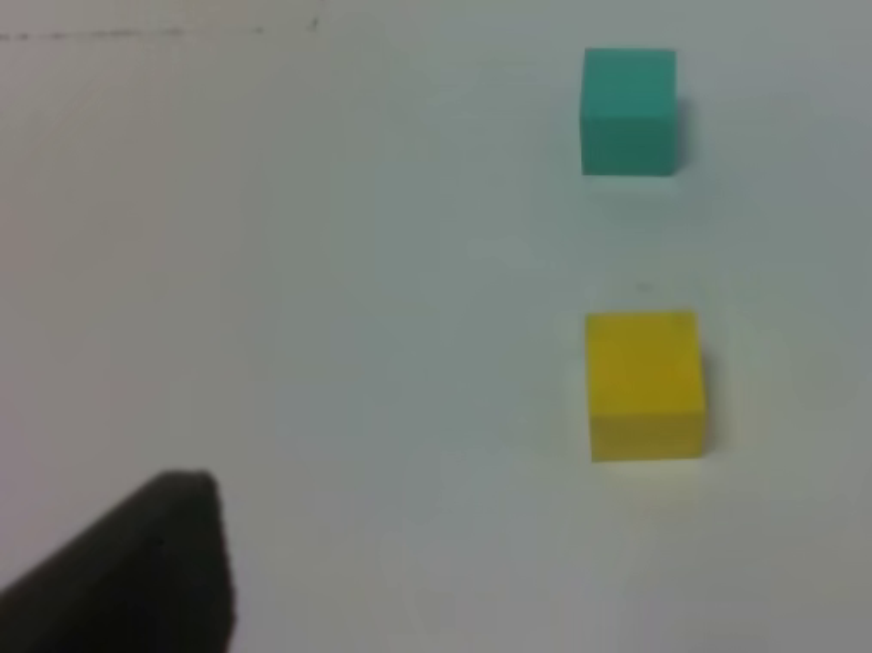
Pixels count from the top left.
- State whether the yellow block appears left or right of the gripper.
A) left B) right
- B) right
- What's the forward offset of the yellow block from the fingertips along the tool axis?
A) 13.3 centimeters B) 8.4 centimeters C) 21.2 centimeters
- C) 21.2 centimeters
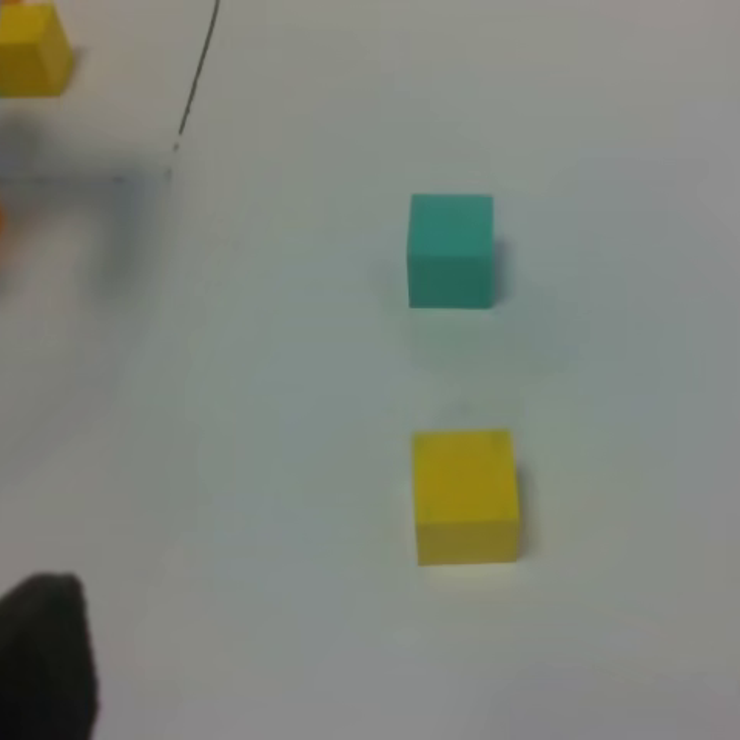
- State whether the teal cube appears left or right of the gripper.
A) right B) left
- A) right
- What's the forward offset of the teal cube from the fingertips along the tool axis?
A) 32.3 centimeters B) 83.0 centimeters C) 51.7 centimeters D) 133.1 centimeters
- A) 32.3 centimeters
